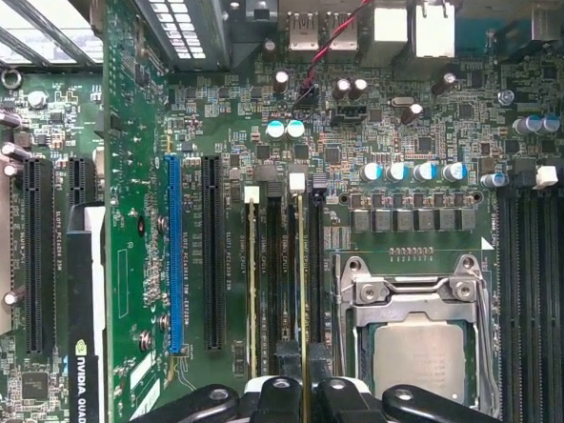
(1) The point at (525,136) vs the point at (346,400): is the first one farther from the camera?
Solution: yes
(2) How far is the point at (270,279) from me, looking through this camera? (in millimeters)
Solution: 179 millimeters or so.
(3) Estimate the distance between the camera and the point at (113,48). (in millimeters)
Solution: Maybe 114 millimeters.
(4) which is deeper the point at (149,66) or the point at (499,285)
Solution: The more distant is the point at (499,285).
